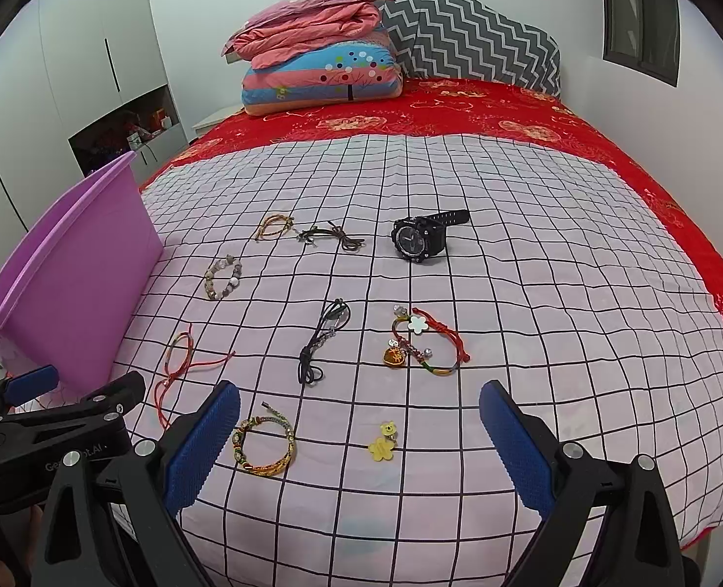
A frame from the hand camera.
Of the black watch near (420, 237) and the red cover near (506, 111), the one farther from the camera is the red cover.
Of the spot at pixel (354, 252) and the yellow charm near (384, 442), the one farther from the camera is the spot at pixel (354, 252).
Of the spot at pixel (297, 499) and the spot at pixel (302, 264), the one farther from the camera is the spot at pixel (302, 264).
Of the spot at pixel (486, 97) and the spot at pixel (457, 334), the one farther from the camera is the spot at pixel (486, 97).
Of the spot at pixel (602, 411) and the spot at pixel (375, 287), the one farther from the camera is the spot at pixel (375, 287).
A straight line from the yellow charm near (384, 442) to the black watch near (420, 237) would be 23.0 cm long.
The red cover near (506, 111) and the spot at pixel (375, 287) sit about 106.8 cm from each other.
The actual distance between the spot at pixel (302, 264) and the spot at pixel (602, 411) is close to 38.2 cm.
